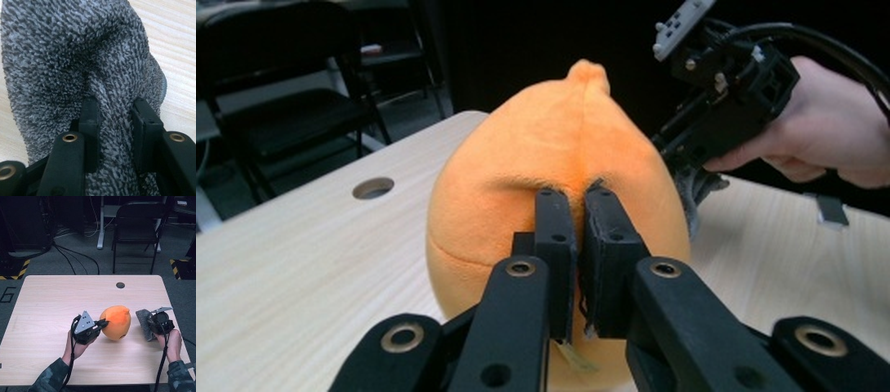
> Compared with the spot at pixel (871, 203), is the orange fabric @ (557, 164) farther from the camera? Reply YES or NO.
NO
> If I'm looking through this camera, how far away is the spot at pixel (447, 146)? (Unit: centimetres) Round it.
52 centimetres
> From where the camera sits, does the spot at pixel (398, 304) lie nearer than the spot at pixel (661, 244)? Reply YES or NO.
NO
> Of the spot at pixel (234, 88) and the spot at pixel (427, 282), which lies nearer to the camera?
the spot at pixel (427, 282)
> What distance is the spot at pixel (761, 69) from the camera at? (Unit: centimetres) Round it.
21 centimetres
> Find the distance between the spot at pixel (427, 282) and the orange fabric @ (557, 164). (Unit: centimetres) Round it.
24 centimetres
